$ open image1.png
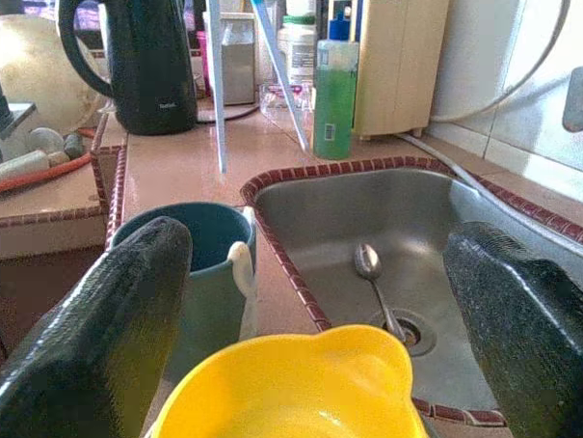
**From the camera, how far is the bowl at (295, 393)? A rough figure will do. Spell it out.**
Nineteen centimetres

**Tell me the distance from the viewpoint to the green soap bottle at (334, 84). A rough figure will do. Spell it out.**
Fifty-five centimetres

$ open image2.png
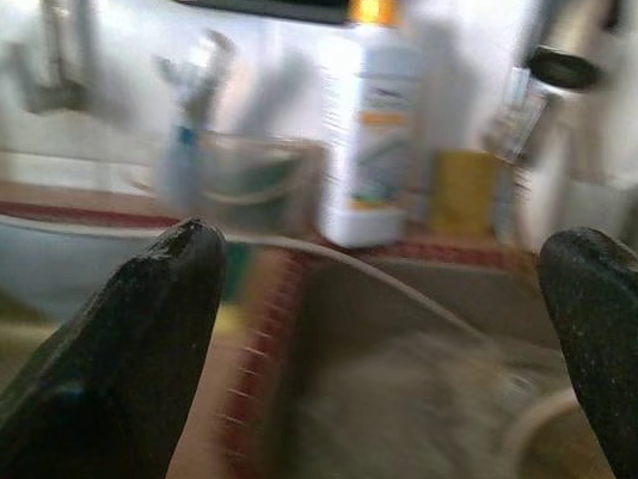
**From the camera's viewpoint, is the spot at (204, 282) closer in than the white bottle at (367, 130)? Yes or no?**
Yes

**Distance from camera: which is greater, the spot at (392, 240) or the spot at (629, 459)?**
The spot at (392, 240)

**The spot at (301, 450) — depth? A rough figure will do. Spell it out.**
Thirty-six centimetres

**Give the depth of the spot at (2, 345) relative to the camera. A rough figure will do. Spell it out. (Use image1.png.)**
Seventy-five centimetres

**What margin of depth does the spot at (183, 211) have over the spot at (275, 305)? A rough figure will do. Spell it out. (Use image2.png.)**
Fourteen centimetres

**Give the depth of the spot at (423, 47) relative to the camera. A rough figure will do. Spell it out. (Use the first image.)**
Sixty-one centimetres

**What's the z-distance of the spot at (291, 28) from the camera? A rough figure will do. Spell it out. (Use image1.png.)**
Eighty-three centimetres

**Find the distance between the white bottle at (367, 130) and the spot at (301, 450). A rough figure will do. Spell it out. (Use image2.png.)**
Twenty-six centimetres

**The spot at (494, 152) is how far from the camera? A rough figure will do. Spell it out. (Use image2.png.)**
Forty-eight centimetres

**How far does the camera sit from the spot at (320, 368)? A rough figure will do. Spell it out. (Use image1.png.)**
Nineteen centimetres

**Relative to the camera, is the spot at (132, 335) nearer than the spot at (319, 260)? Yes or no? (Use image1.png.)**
Yes

